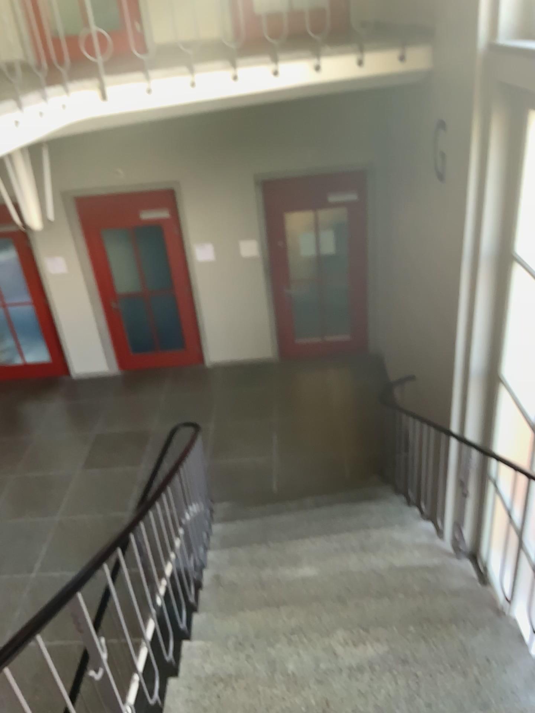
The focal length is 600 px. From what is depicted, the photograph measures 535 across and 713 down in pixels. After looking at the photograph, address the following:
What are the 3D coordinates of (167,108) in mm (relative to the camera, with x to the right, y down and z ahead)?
(-666, -1617, 3949)

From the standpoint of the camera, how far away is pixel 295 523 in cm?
459

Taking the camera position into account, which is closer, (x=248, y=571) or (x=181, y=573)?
(x=181, y=573)

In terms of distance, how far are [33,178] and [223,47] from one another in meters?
1.88

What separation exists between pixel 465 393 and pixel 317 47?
2.56 meters

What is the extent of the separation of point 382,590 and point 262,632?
75 centimetres

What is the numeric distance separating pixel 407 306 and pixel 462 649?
113 inches

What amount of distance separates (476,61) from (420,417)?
2.67m

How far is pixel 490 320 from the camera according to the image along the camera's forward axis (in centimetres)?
391

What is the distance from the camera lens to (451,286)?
4141 mm

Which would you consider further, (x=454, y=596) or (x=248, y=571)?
(x=248, y=571)

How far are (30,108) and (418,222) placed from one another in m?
2.78

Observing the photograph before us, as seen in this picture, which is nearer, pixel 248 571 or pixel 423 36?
pixel 248 571

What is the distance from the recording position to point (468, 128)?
143 inches

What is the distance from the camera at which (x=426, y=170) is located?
4234mm

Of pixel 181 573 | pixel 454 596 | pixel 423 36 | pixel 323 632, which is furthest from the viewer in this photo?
pixel 423 36

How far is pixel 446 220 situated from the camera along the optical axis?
4.09 metres

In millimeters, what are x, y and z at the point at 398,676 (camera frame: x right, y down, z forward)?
(535, 1329, 2475)

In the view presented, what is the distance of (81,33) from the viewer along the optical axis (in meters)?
3.41

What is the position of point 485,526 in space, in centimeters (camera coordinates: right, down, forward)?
(115, 91, 319)

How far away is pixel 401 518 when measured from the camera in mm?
4539

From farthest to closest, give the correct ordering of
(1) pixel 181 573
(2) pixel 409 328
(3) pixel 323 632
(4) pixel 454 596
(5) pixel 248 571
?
(2) pixel 409 328
(5) pixel 248 571
(1) pixel 181 573
(4) pixel 454 596
(3) pixel 323 632

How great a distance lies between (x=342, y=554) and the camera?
3.94m
